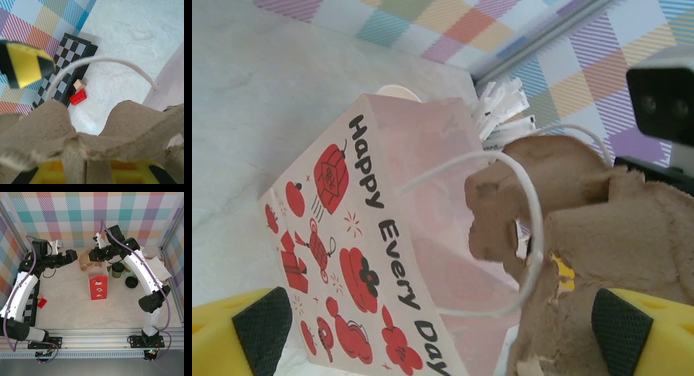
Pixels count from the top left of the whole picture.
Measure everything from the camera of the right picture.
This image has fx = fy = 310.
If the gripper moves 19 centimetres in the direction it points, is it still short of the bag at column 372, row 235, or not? no
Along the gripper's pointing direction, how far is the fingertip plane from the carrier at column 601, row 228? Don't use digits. four centimetres
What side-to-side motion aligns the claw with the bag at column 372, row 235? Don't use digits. left by five centimetres
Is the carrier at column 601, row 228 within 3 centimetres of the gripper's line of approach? no
